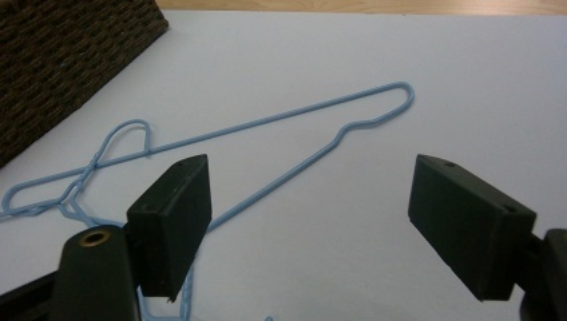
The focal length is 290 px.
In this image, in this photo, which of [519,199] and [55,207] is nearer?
[519,199]

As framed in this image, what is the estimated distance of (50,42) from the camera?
321mm

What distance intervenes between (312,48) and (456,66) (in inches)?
5.72

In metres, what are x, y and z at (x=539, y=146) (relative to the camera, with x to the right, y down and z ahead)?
(0.171, -0.009, 0.192)

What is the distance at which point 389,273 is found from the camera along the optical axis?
0.166 m

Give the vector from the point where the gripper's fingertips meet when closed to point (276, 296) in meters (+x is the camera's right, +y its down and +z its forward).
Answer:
(-0.013, 0.075, 0.060)

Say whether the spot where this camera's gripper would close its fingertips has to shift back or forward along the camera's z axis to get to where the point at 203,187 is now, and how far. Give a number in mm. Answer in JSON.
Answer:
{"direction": "back", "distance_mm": 19}

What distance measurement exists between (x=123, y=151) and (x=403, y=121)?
0.862 feet

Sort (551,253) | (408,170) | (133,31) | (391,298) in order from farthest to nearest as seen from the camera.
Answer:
1. (133,31)
2. (408,170)
3. (391,298)
4. (551,253)

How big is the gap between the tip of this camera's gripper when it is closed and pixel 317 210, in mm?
95

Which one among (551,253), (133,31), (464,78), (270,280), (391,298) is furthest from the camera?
(133,31)

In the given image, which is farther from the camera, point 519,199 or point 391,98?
point 391,98

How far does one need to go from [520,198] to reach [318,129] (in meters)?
0.144

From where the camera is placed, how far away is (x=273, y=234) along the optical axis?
198 mm

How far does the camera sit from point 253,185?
0.227 m

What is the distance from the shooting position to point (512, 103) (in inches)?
8.58

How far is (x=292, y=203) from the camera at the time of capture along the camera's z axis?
209 mm

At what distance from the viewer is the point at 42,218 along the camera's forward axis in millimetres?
257

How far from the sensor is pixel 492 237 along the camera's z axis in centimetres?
6.6

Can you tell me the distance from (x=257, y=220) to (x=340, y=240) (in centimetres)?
6.0

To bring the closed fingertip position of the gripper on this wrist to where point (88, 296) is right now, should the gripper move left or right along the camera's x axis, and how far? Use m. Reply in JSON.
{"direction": "left", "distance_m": 0.043}

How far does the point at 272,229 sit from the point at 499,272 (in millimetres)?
146

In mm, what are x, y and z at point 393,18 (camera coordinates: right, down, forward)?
(125, -160, 326)

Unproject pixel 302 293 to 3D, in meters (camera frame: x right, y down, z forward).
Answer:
(0.012, 0.078, 0.170)

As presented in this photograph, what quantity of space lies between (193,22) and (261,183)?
0.336 meters

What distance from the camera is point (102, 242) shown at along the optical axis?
64 mm

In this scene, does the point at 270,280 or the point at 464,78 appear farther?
the point at 464,78
